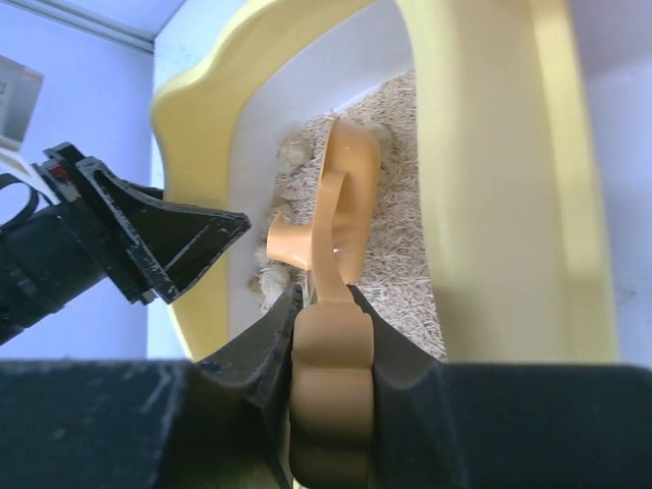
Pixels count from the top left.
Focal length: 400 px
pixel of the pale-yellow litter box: (x=489, y=154)
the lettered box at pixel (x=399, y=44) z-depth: no lettered box in this image
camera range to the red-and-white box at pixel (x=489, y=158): can't see any red-and-white box
